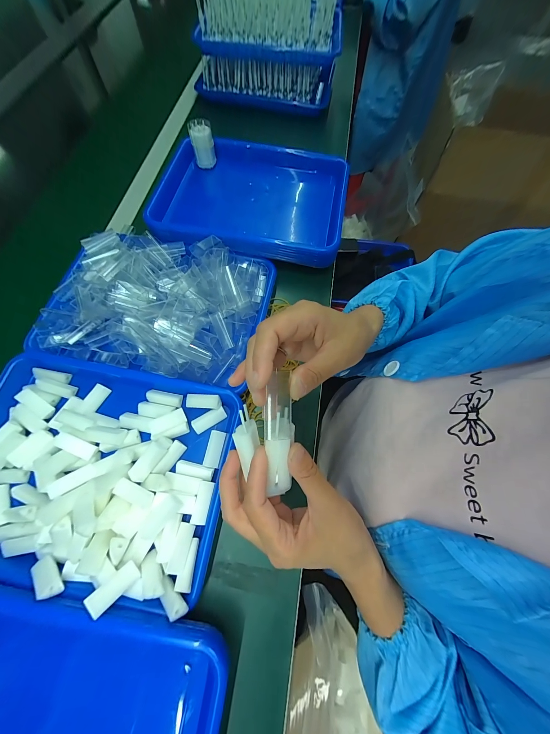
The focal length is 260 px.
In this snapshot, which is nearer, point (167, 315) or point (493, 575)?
point (493, 575)

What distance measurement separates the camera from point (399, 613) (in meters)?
0.23

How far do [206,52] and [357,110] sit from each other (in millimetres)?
689

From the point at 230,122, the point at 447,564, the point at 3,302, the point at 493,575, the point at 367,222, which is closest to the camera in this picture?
the point at 493,575

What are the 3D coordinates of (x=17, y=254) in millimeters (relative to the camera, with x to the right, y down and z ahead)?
(-1817, -791, 1812)

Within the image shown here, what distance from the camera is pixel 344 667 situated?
425 mm

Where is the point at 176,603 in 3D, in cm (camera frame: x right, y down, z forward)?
(-9.7, 23.4, 25.4)

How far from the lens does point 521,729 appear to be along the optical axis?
168 mm

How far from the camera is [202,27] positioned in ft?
1.91

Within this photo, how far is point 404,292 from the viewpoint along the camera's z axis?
0.29 meters

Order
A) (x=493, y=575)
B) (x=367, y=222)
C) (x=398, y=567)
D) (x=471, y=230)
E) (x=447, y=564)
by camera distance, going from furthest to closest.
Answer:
(x=367, y=222), (x=471, y=230), (x=398, y=567), (x=447, y=564), (x=493, y=575)

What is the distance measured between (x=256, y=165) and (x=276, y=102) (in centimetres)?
28.2

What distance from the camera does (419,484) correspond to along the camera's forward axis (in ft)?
0.71

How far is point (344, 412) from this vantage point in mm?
383

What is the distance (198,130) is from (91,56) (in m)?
1.82

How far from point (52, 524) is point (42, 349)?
9.08 inches

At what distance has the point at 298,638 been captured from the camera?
0.36 metres

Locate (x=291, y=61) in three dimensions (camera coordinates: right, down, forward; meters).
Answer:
(0.037, -0.694, 0.585)

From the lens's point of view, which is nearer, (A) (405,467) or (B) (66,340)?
(A) (405,467)

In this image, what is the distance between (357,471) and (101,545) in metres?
0.29

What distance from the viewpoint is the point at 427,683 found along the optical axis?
0.681 feet

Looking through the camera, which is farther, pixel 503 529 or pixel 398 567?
pixel 398 567

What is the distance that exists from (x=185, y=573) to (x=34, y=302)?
8.250 feet
